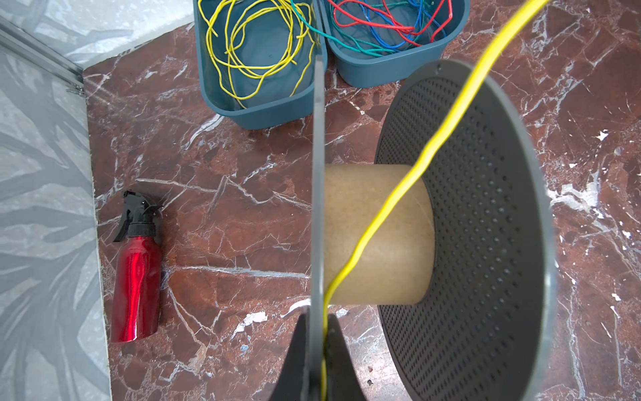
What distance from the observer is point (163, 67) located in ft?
1.261

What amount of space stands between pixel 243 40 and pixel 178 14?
0.165m

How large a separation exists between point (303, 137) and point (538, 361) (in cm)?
30.5

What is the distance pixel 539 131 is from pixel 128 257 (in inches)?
21.64

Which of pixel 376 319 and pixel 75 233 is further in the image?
pixel 75 233

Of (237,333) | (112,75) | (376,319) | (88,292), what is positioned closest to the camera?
(376,319)

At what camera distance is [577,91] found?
287 millimetres

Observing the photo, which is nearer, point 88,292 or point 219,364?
point 219,364

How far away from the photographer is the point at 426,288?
0.119 m

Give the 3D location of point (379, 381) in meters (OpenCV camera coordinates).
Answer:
(0.071, 0.200, 0.265)

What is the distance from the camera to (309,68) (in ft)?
1.084

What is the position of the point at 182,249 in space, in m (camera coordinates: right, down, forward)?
(-0.199, 0.068, 0.327)

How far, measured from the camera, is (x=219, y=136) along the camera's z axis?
348 millimetres

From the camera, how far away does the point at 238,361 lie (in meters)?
0.291

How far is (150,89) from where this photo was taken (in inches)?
14.98

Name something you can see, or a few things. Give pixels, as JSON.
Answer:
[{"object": "cardboard core", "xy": [378, 236]}]

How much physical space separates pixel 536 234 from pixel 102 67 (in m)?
0.612

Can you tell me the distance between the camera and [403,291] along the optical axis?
12.0 cm
